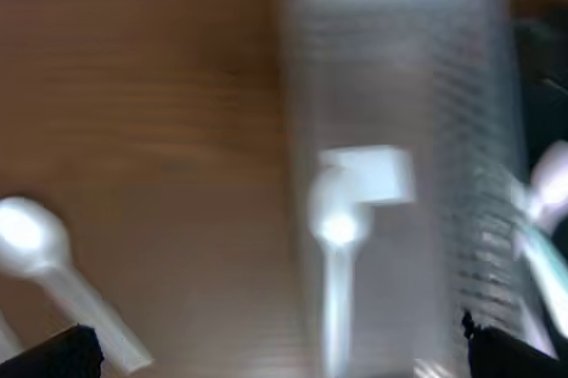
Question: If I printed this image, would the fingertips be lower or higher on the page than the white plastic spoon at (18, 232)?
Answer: Lower

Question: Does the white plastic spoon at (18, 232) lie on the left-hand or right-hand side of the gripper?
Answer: Left

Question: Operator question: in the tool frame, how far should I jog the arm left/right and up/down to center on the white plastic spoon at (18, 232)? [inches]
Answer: 7.9 inches to the left / 3.0 inches down

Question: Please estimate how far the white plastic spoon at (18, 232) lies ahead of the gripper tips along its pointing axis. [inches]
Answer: 7.5 inches

